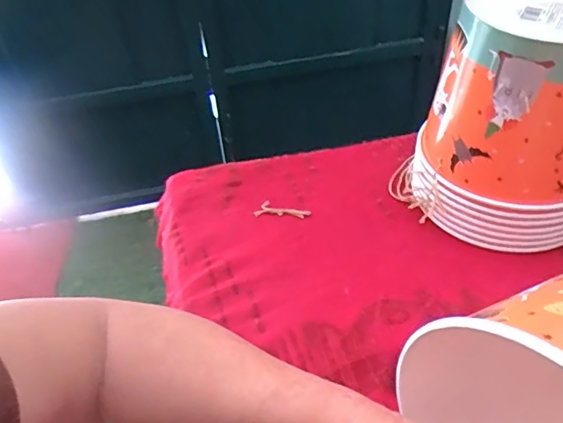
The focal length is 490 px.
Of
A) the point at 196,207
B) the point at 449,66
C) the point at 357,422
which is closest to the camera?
the point at 357,422

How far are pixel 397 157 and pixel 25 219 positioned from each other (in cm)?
191.3

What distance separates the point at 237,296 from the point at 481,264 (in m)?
0.21

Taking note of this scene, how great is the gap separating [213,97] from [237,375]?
1.57 meters

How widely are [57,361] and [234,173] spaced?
11.41 inches

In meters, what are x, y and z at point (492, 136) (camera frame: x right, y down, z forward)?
(0.164, -0.058, 0.382)

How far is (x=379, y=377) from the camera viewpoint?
35.4 centimetres

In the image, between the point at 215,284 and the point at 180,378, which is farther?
the point at 215,284

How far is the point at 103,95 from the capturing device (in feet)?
5.84

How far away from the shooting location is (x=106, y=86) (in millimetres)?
1755

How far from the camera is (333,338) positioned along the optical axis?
14.83 inches

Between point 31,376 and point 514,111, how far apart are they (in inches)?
14.57

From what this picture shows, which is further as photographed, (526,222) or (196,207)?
(196,207)

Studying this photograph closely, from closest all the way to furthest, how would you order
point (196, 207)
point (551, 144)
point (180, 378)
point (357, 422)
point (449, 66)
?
point (357, 422) < point (180, 378) < point (551, 144) < point (449, 66) < point (196, 207)

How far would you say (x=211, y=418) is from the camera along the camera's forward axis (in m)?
0.29

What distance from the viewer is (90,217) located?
6.079ft

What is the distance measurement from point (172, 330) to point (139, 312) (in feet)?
0.12

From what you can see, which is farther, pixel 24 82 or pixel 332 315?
pixel 24 82

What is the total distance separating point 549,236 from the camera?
1.408 ft

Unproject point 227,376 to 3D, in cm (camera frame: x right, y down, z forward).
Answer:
(-3.2, 9.7, 29.0)

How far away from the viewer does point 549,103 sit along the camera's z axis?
351mm

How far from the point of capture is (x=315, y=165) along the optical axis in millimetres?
536

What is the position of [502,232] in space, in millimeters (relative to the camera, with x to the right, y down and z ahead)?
(193, 18, 429)
